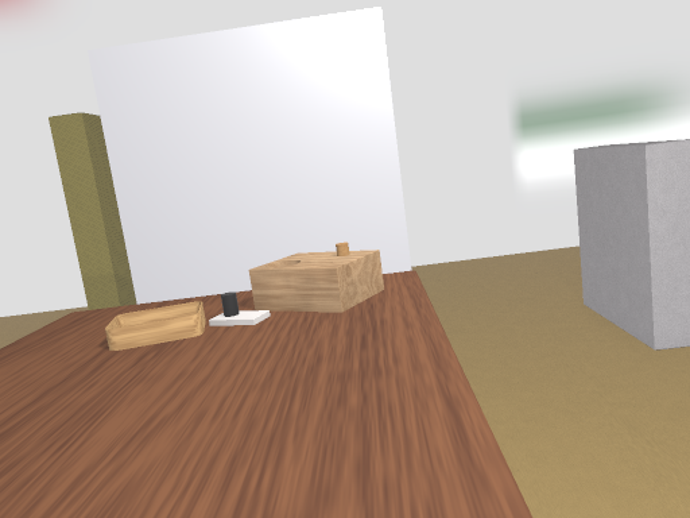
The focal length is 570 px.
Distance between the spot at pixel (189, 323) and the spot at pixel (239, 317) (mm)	71
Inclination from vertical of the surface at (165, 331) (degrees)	0
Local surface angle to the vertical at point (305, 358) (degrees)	90
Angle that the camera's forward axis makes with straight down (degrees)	81
